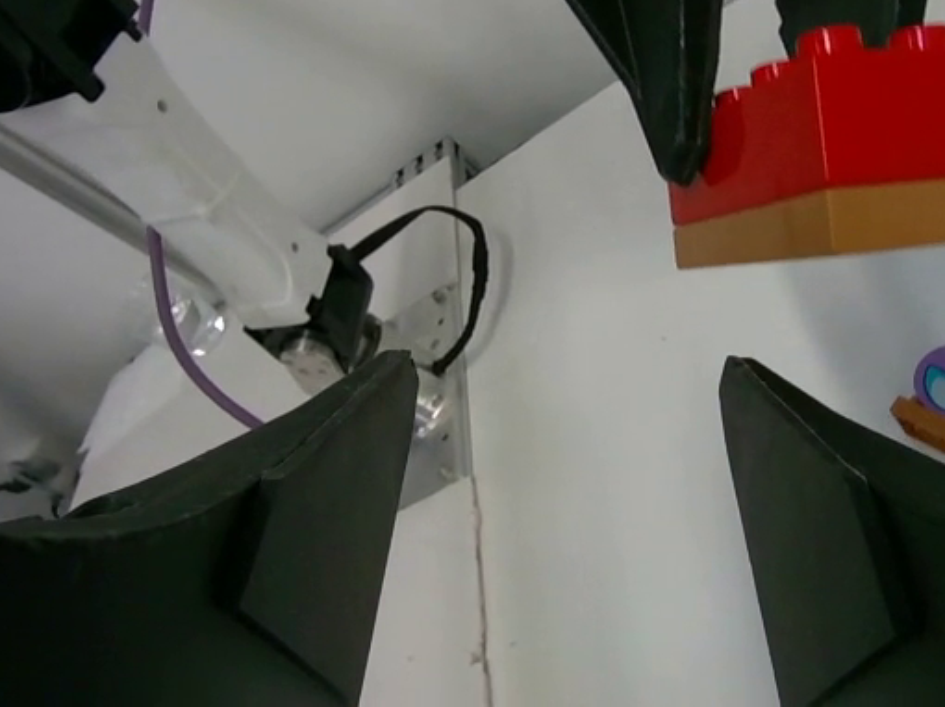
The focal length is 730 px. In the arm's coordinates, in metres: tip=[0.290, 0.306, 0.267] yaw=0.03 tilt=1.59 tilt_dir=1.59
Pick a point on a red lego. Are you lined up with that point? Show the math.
Red lego: pixel (845, 115)
Where the gripper would land, going straight down: (902, 669)
Offset right in the image: about 0.069 m, ignoring height (the point only appears left of the landing spot because of the viewpoint)
Offset up in the image: about -0.001 m
Image right, in the arm's axes = (cos(yaw), sin(yaw)) = (cos(0.03), sin(0.03)) = (1.000, 0.030)
Image up, in the arm's axes = (-sin(yaw), cos(yaw)) = (-0.030, 1.000)
Move = offset right * image right + offset up * image up = 0.069 * (1.000, 0.030) + (-0.001) * (-0.030, 1.000) = (0.069, 0.001) m
Goal = tip + move = (0.290, 0.306) + (0.069, 0.001) = (0.359, 0.307) m
Distance to move = sqrt(0.069^2 + 0.001^2) = 0.069 m
Lined up (within 0.02 m)? 0.069 >= 0.02, so no
